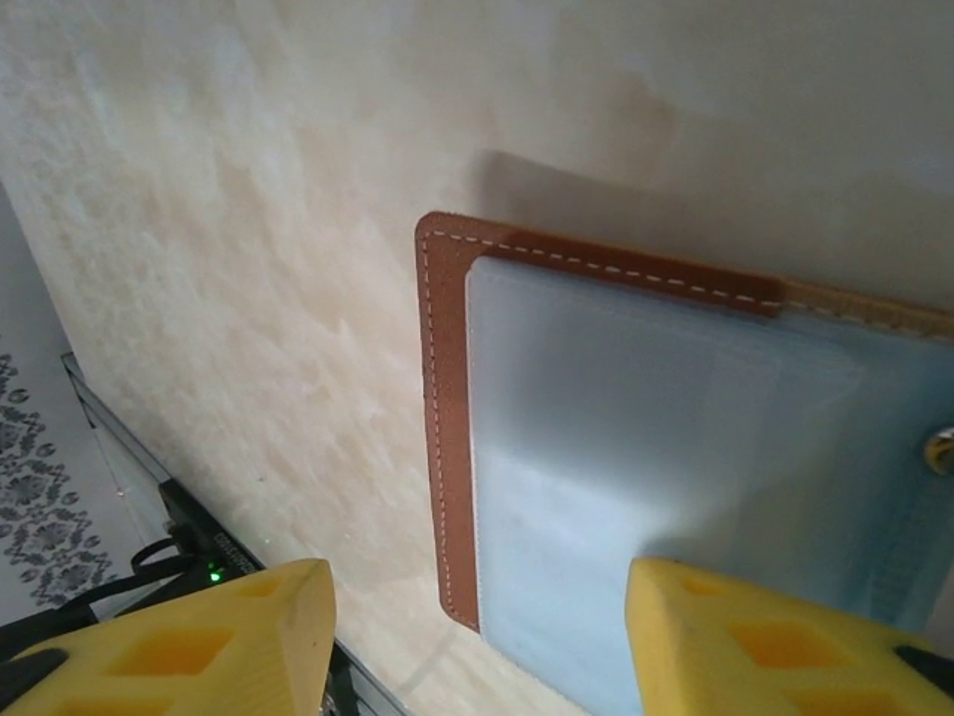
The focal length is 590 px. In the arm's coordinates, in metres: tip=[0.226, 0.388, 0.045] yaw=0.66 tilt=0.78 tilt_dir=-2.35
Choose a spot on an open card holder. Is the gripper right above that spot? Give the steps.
Open card holder: at (449, 449)
Spot straight below the gripper: (548, 527)
Gap right in the image ≈ -0.026 m
Gap up in the image ≈ 0.002 m
Image right, in the arm's axes = (cos(yaw), sin(yaw)) = (cos(0.66), sin(0.66)) = (0.790, 0.613)
Image up, in the arm's axes = (-sin(yaw), cos(yaw)) = (-0.613, 0.790)
Move = gap right * image right + gap up * image up = -0.026 * (0.790, 0.613) + 0.002 * (-0.613, 0.790) = (-0.022, -0.014) m
Goal = tip + move = (0.226, 0.388) + (-0.022, -0.014) = (0.204, 0.374) m
Length of the move = sqrt((-0.022)^2 + (-0.014)^2) = 0.026 m
Lined up (within 0.02 m)? 0.026 >= 0.02, so no
